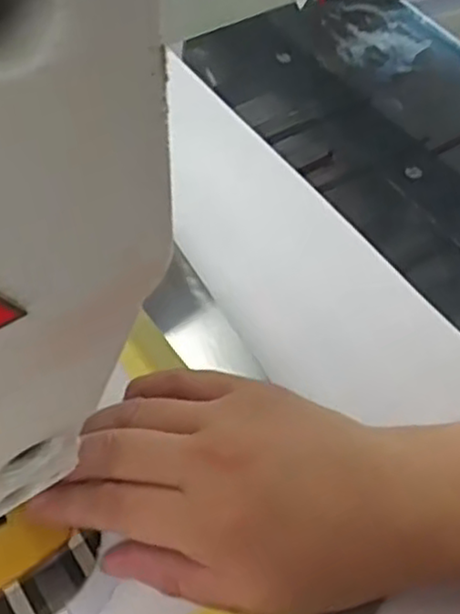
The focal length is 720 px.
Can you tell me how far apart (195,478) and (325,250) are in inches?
6.36

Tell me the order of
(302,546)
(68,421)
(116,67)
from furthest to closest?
(302,546) > (68,421) > (116,67)

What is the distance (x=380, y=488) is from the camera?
25.9 cm

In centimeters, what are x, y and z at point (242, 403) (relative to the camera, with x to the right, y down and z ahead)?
(0.4, 3.5, 26.6)

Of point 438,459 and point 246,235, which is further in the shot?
point 246,235

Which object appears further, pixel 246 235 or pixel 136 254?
pixel 246 235

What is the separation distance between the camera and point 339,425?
26.8 centimetres

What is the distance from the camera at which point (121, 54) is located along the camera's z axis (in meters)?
0.092

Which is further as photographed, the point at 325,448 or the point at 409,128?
the point at 409,128

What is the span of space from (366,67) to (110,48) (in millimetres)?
418

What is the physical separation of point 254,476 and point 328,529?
0.030 m

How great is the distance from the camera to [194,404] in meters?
0.268

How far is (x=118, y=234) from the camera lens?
4.67 inches

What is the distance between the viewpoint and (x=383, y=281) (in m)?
0.371

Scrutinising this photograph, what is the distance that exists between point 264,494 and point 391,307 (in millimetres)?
147

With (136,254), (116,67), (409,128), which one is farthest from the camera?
(409,128)

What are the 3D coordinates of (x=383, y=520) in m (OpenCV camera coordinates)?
(0.052, 0.072, 0.256)

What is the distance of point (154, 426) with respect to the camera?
0.264 m

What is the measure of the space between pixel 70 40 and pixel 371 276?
300 millimetres

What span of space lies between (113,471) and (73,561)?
0.046 m

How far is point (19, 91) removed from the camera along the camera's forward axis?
0.086 metres

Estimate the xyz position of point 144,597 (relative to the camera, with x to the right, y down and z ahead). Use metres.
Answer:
(-0.032, 0.106, 0.271)

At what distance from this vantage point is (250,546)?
25.0cm
